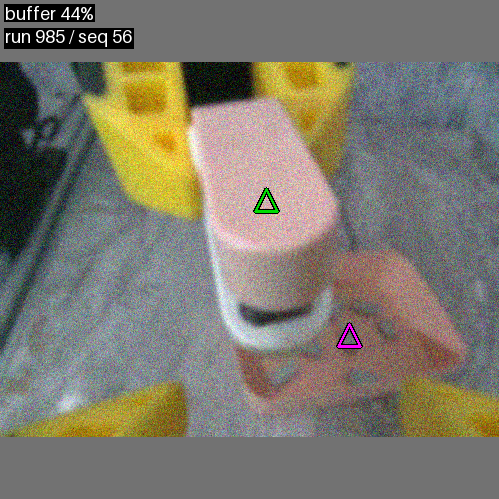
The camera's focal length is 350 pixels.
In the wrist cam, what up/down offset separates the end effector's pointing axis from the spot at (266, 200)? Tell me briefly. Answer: About 5.6 cm up.
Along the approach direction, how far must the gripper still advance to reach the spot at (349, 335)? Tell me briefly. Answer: 19.1 cm forward.
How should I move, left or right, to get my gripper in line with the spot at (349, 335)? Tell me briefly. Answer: Looks like right.
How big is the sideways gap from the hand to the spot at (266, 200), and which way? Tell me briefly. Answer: Maybe 0.5 cm to the left.
